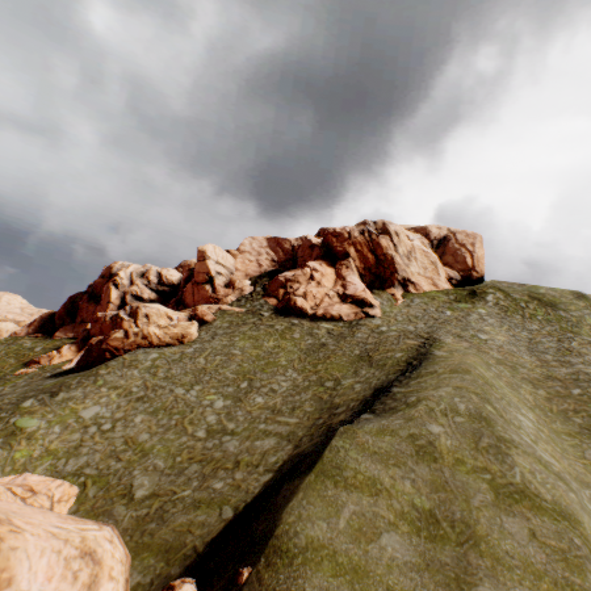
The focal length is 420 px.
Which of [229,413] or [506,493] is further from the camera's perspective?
[229,413]

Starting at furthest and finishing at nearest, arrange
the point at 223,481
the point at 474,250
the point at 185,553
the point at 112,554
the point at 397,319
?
the point at 474,250 > the point at 397,319 > the point at 223,481 > the point at 185,553 > the point at 112,554

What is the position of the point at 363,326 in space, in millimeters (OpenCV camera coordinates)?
(7723, 3552, 46485)

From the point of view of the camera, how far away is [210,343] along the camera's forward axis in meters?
42.5

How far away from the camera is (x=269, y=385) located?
114 feet

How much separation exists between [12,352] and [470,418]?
188ft

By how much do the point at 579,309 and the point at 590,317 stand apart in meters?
2.41

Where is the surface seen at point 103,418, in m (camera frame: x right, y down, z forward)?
(-13.38, 8.72, 30.75)

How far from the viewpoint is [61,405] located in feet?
104

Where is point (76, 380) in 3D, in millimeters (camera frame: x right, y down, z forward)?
(-17284, 6856, 35154)

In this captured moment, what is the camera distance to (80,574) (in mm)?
11695

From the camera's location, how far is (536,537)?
13344 millimetres

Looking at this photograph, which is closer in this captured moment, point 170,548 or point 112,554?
point 112,554

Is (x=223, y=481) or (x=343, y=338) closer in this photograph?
(x=223, y=481)

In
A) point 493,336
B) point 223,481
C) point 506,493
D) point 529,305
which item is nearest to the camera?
point 506,493

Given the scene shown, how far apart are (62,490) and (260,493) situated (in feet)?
37.2

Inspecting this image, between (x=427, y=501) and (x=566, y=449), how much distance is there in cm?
1308

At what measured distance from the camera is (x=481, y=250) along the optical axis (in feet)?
206

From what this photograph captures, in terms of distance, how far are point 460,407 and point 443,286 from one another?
39657 millimetres

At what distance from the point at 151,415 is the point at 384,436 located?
19.5 meters

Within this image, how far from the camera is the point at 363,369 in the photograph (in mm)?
34942

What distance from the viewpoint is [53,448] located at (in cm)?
2754

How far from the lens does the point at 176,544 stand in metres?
18.3
